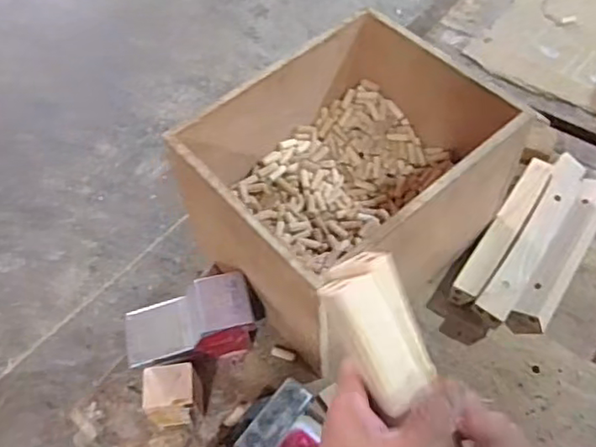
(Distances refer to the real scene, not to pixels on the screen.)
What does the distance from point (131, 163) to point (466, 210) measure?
1498 mm

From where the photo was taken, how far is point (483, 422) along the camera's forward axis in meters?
0.435

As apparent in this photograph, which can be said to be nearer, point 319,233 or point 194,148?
point 194,148

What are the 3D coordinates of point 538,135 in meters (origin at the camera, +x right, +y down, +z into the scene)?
(0.356, -0.130, 0.909)

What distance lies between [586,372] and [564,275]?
126mm

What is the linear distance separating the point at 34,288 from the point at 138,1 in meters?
1.454

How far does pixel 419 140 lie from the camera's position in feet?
2.747

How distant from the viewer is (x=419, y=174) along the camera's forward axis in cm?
81.6

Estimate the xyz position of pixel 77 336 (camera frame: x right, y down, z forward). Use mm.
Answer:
(-598, 307, 1643)

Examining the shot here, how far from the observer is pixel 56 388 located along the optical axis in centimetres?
161.6

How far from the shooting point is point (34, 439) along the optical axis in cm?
156.8

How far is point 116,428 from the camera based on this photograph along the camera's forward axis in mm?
729

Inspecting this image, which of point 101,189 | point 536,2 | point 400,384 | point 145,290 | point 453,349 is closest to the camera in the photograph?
point 400,384

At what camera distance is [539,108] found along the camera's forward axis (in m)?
0.989

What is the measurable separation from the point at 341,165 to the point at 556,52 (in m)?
0.490

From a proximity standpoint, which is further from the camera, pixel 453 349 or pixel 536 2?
pixel 536 2

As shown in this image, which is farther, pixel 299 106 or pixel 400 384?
pixel 299 106

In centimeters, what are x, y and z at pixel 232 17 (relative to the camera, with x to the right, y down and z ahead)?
(-25.3, -79.8, 233.5)

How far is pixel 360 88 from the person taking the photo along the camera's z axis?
0.851 m

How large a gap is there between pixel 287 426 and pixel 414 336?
22.9 cm

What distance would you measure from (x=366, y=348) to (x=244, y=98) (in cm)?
37.2

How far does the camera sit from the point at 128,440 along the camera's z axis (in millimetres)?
721

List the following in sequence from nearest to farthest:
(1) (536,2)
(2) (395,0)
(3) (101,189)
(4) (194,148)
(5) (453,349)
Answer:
(4) (194,148), (5) (453,349), (1) (536,2), (3) (101,189), (2) (395,0)
